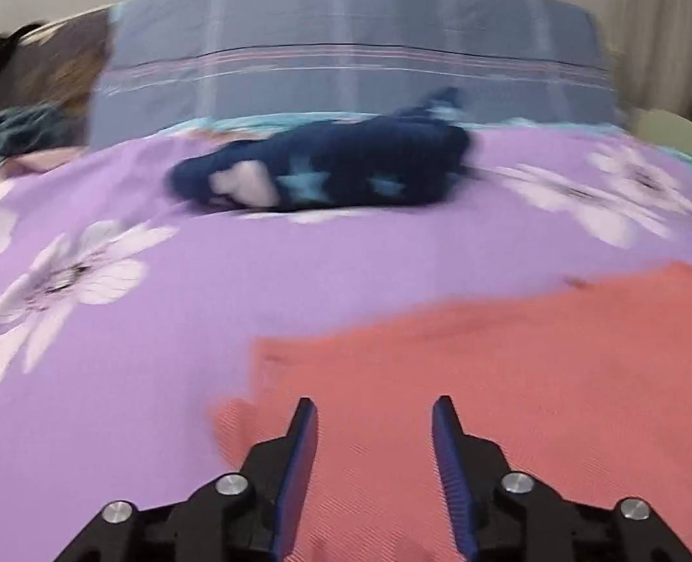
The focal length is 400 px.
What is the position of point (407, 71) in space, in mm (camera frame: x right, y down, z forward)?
(141, -515, 877)

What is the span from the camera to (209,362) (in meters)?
0.227

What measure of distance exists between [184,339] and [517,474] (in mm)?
221

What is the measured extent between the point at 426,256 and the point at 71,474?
28.3 centimetres

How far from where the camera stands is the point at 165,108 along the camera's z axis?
743 millimetres

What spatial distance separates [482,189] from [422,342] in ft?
0.819

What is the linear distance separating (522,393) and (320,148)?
0.306 meters

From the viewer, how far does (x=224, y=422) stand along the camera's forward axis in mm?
180

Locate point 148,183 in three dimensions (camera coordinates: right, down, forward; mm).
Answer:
(-285, -143, 514)

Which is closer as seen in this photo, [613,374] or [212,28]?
[613,374]

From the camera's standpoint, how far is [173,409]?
0.199 meters

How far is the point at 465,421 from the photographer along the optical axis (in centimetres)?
18.7

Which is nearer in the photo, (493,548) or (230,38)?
(493,548)

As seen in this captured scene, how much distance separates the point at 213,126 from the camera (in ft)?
2.393

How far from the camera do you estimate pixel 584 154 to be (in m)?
0.631

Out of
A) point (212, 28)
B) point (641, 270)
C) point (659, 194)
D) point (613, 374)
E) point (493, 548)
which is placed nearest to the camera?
point (493, 548)

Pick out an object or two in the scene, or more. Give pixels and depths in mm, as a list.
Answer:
- salmon cloth (544, 380): 209 mm
- bedspread (123, 380): 215 mm

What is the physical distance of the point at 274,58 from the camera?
807 millimetres
